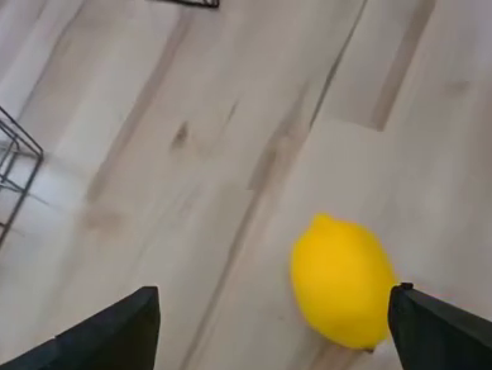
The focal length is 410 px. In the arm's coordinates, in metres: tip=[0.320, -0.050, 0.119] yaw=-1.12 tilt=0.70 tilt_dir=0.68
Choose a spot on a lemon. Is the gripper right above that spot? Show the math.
Lemon: at (342, 281)
Where the gripper would land: (301, 339)
Gap right in the image ≈ 0.022 m
Gap up in the image ≈ 0.022 m
Image right, in the arm's axes = (cos(yaw), sin(yaw)) = (cos(-1.12), sin(-1.12)) = (0.436, -0.900)
Image up, in the arm's axes = (-sin(yaw), cos(yaw)) = (0.900, 0.436)
Move = gap right × image right + gap up × image up = 0.022 × (0.436, -0.900) + 0.022 × (0.900, 0.436) = (0.029, -0.010) m
New position = tip + move = (0.320, -0.050) + (0.029, -0.010) = (0.349, -0.060) m
Length of the move = √(0.029² + (-0.010)²) = 0.031 m
Lined up (within 0.02 m)? 0.031 ≥ 0.02, so no
